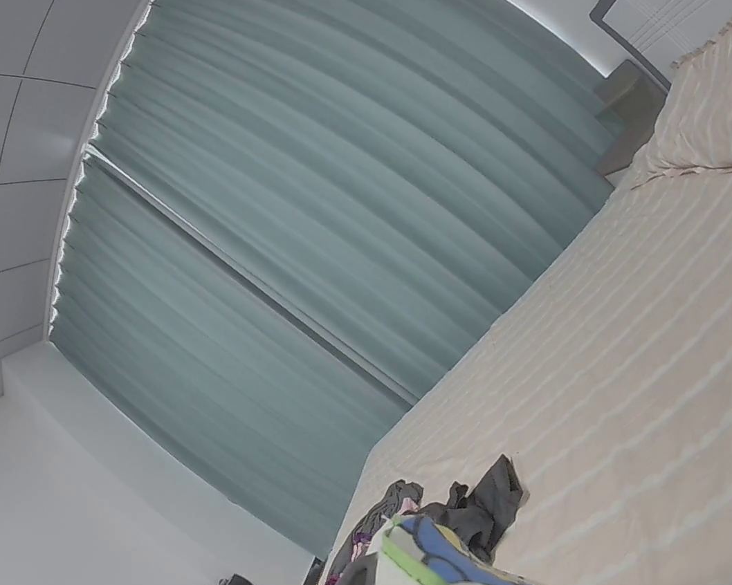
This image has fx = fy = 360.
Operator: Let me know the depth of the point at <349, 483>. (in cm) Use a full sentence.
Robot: Relative to the camera, the point at <349, 483> sits at a depth of 200 cm.
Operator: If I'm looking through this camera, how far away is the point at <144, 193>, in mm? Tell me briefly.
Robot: The point at <144, 193> sits 1866 mm from the camera.
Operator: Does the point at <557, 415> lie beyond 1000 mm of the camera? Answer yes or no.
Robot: No
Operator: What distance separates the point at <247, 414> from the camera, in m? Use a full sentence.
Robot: The distance from the camera to the point at <247, 414> is 2.05 m.
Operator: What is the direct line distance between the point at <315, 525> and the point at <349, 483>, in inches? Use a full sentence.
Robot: The actual distance between the point at <315, 525> and the point at <349, 483> is close to 21 in.
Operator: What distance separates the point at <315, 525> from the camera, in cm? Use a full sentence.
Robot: The z-distance from the camera to the point at <315, 525> is 215 cm.
